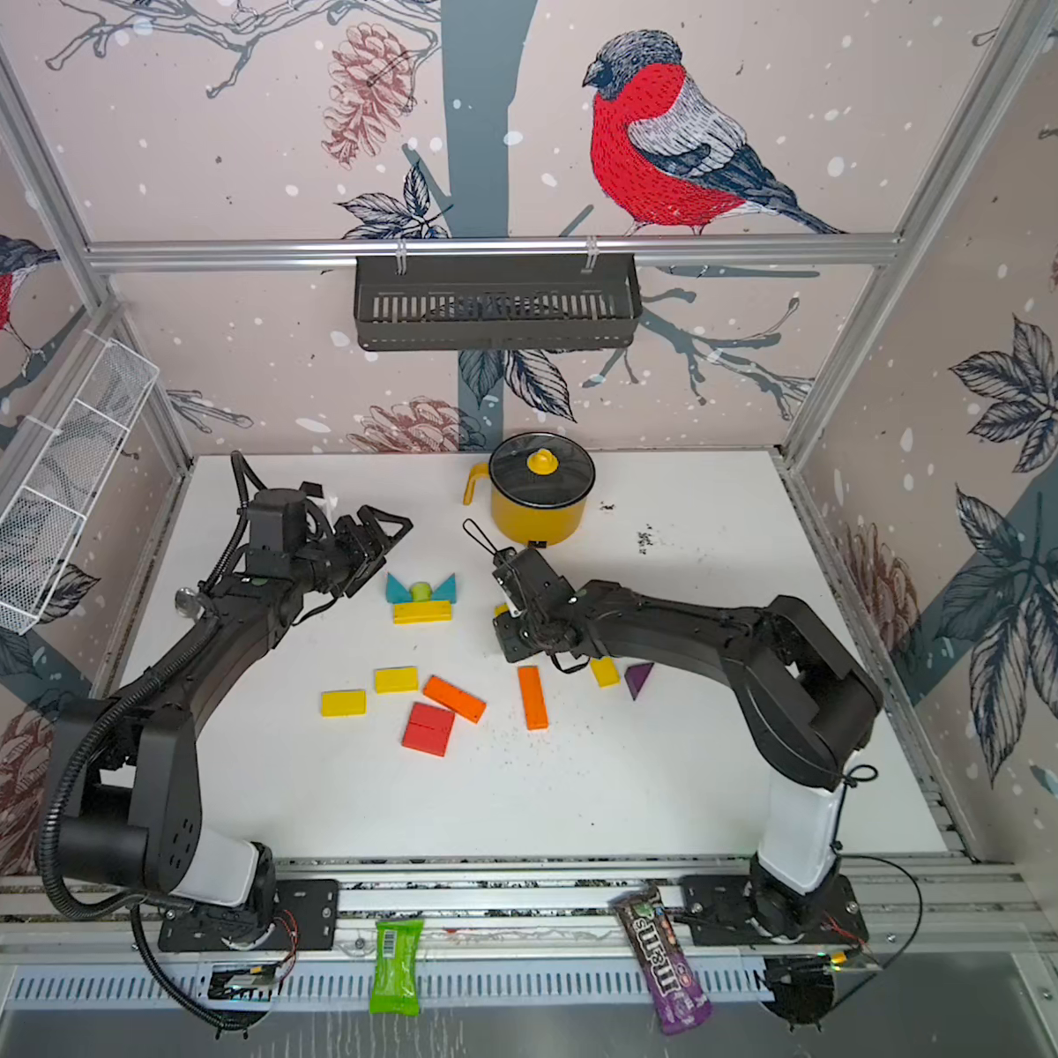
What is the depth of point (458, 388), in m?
1.170
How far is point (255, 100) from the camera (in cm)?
81.7
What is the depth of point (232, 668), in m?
0.570
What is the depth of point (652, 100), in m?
0.828
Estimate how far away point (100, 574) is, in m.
1.033
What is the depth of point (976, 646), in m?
0.816
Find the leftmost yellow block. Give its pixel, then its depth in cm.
(334, 703), 91.3 cm
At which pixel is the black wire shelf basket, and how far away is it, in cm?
(452, 301), 107.5 cm
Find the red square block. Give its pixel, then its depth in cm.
(428, 728), 90.7 cm
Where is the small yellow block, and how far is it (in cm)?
(405, 682), 92.4 cm
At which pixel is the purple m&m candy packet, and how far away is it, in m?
(681, 1003), 0.682 m
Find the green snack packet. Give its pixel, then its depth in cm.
(398, 942), 71.5 cm
